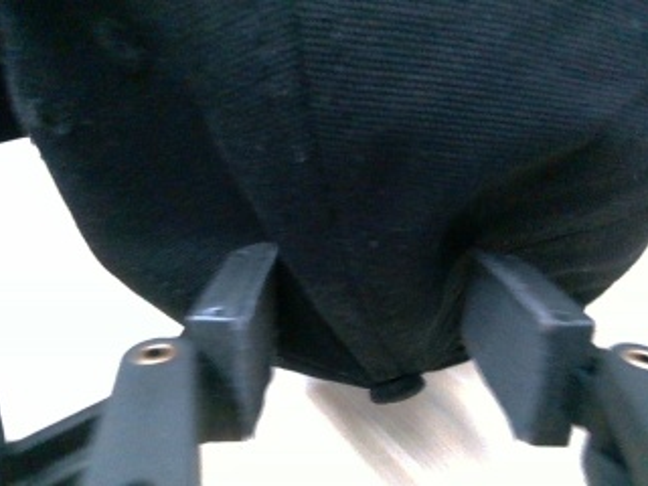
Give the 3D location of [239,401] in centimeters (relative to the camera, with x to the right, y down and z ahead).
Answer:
(-1.4, 2.6, 7.3)

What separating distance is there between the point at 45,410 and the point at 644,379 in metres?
0.26

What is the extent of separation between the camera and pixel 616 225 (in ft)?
0.31

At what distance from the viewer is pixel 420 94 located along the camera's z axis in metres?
0.07

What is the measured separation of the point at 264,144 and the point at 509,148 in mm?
40

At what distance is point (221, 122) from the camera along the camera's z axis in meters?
0.08

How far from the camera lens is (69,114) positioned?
0.308 ft

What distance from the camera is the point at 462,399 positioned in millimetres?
207

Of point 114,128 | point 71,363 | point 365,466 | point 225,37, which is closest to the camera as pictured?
point 225,37

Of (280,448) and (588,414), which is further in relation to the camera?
(280,448)

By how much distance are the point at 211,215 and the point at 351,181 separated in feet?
0.10

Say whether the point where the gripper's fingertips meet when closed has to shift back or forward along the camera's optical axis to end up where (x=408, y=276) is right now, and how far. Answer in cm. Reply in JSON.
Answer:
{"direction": "back", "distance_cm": 2.7}

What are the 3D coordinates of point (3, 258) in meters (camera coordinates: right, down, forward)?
(-0.247, 0.012, 0.338)

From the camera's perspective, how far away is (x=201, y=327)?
2.71 inches

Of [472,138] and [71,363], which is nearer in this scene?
[472,138]

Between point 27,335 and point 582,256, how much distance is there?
0.30 meters

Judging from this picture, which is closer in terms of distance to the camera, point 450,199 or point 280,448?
point 450,199

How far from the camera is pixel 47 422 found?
216 mm

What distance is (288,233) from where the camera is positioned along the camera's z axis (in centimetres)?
7.9

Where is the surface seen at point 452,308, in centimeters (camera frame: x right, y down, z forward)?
(2.9, 1.5, 10.0)

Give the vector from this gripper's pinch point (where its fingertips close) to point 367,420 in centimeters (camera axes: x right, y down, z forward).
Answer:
(1.0, 7.5, 9.0)

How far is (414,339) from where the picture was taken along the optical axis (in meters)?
0.10

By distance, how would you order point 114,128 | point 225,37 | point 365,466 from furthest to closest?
point 365,466 → point 114,128 → point 225,37

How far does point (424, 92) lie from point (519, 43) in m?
0.02

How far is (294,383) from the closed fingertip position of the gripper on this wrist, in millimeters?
130

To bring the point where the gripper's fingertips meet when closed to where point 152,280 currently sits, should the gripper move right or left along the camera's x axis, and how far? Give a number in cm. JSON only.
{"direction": "left", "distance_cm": 4.8}

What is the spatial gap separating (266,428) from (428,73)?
0.603 ft
